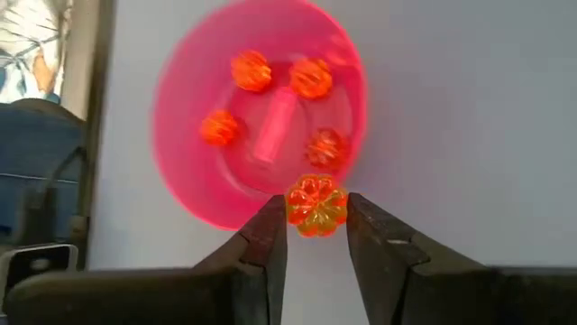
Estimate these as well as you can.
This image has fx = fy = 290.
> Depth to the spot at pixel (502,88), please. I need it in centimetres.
14.6 cm.
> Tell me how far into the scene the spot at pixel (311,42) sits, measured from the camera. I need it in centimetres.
17.4 cm.
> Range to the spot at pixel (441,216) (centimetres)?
15.1 cm.
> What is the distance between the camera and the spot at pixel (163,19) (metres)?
0.250 m.
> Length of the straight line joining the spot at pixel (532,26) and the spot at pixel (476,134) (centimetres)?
5.9 cm.
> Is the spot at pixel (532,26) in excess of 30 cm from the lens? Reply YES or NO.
NO.
